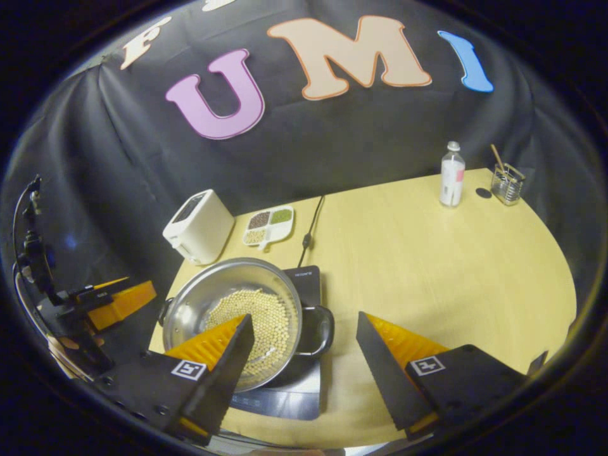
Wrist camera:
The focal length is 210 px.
The toaster is how far from the camera? Round it.
=> I'd estimate 54 centimeters.
Measure the pot near (x=194, y=304) to the surface at (x=314, y=267), straight line. Round it.
=> Roughly 26 centimeters in a straight line.
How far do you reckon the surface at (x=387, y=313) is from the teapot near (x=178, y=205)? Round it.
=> I don't see any teapot in this image.
